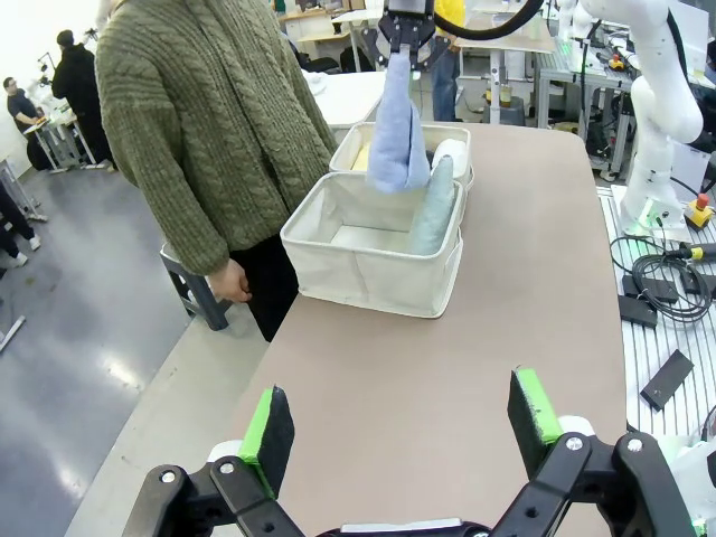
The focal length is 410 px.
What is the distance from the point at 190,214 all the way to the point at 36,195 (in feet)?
16.27

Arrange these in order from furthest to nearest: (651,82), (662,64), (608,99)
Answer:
(608,99)
(651,82)
(662,64)

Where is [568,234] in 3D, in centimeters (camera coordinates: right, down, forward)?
(44.8, -8.1, 76.7)

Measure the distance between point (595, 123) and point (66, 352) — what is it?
151.53 inches

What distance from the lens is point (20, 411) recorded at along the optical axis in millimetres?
1686

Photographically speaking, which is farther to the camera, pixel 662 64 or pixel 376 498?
pixel 662 64

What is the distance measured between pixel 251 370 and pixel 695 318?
1640 mm

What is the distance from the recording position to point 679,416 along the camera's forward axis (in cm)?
56.9

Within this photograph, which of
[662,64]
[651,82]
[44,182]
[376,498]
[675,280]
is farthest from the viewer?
[44,182]

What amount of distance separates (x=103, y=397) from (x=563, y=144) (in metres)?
2.22

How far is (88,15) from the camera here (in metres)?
3.75

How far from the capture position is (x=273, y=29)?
0.74 m

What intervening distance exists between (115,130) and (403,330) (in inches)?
23.20

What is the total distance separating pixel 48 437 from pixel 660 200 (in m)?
2.73

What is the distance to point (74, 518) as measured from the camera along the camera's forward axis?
4.062 feet

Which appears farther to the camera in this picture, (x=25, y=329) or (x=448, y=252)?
(x=25, y=329)

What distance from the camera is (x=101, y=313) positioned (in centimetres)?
215.3

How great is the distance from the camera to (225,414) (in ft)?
5.16

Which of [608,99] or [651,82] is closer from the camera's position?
[651,82]

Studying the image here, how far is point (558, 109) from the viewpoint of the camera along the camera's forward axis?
9.104ft

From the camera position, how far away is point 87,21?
377.7 cm

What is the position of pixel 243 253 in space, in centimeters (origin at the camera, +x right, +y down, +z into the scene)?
(-24.5, -4.3, 86.9)

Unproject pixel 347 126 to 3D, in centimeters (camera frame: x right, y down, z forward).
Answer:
(-2.6, -49.5, 131.8)
